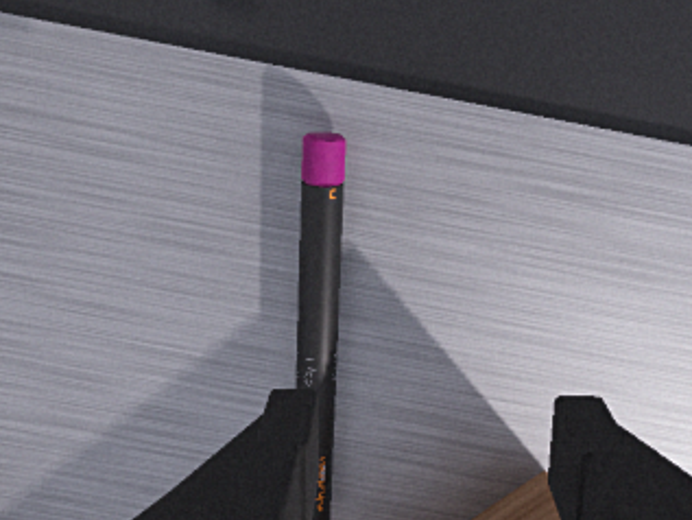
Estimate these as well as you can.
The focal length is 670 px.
Give me the range from the camera to the pen at pixel column 319, row 300. Answer in centimeters. Roughly is fine.
17 centimetres
What's the distance from my viewpoint to the spot at column 631, row 407 (centimeters)? Roughly is fine.
19 centimetres
What's the straight distance from the pen at pixel column 319, row 300 over to the spot at column 631, row 407 (centimeters)? Roughly is fine.
9 centimetres
